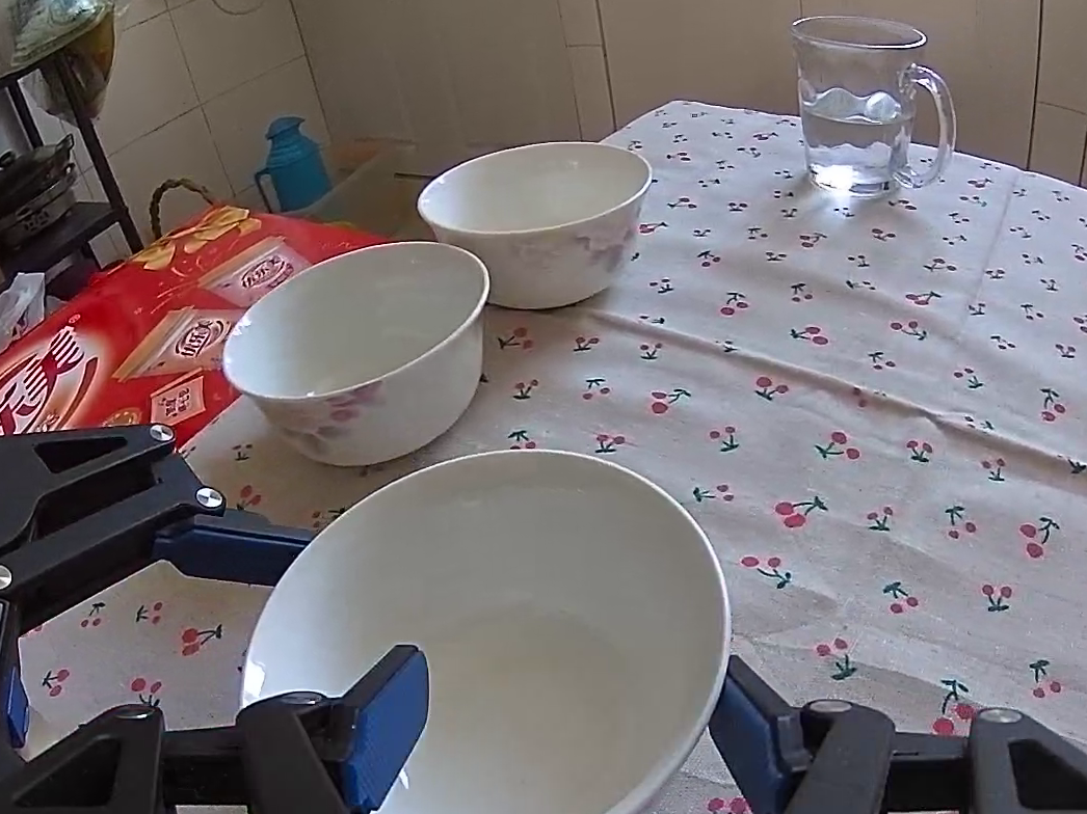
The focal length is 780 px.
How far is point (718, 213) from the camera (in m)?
0.41
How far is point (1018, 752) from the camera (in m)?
0.08
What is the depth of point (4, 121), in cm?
108.9
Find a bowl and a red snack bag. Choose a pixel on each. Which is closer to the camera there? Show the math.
Bowl: pixel (538, 237), depth ≈ 30.6 cm
Red snack bag: pixel (134, 349), depth ≈ 46.9 cm
Depths: 30.6 < 46.9
Answer: bowl
